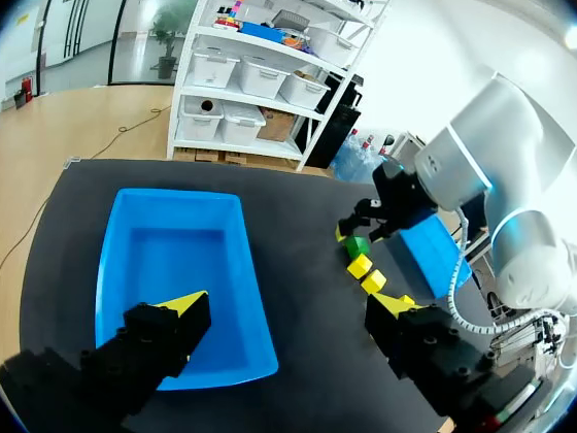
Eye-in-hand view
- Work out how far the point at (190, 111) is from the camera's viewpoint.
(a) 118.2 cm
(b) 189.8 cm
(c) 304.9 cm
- a
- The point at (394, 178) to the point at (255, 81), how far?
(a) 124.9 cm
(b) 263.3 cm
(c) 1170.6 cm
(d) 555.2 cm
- a
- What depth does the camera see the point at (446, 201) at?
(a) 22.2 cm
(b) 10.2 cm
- a
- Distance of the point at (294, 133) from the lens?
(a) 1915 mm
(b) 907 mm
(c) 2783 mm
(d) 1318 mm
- a
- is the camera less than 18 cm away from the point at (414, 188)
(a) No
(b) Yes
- a
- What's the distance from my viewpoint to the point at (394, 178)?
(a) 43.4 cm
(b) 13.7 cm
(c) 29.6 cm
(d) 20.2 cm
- c
